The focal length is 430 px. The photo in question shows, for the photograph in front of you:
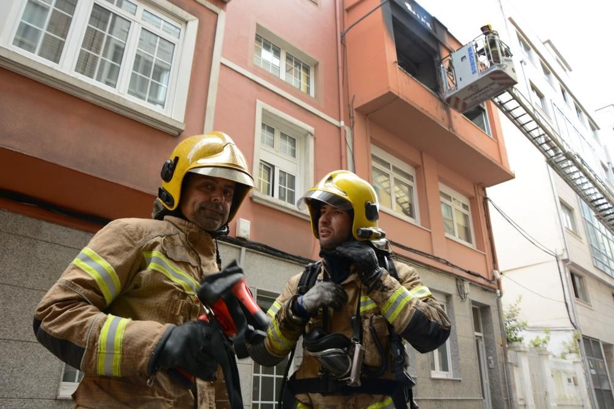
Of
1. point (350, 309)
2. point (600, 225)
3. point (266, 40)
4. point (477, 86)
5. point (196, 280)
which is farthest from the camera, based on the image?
point (600, 225)

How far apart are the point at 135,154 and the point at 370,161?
534 centimetres

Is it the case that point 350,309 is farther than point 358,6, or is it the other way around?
point 358,6

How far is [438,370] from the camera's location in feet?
30.9

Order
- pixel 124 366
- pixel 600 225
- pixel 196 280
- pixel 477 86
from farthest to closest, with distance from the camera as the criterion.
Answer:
pixel 600 225
pixel 477 86
pixel 196 280
pixel 124 366

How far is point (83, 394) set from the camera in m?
1.69

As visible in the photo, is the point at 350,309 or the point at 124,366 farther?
the point at 350,309

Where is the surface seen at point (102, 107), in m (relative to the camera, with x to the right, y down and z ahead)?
(-2.57, -1.23, 5.34)

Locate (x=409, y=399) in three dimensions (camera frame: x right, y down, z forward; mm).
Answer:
(637, 1210, 2635)

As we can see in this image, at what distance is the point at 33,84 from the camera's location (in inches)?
191

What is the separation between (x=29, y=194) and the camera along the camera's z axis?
15.9ft

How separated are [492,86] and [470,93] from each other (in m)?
0.55

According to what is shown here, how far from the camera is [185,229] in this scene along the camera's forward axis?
7.48 ft

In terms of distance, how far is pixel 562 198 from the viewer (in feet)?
58.8

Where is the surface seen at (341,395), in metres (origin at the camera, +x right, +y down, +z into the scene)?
(0.21, 1.18, 2.61)

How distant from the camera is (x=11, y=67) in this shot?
15.4ft

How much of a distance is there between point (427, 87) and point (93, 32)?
758 centimetres

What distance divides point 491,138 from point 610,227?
1269cm

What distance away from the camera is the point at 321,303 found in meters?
2.67

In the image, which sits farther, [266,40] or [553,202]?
[553,202]

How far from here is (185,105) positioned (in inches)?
248

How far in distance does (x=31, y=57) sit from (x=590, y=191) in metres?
20.3

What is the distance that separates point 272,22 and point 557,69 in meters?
20.6
